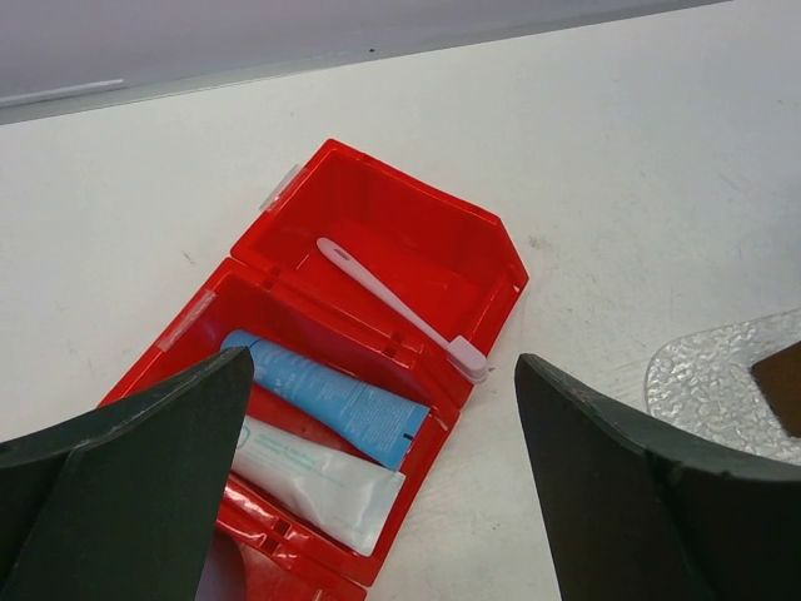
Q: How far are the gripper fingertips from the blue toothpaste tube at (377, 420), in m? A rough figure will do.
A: 0.17 meters
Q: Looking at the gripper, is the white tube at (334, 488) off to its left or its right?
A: left
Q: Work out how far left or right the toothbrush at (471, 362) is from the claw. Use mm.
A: right by 48 millimeters
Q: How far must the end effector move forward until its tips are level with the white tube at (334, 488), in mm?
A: 16 millimeters
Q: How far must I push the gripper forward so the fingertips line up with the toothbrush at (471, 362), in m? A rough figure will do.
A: 0.08 meters
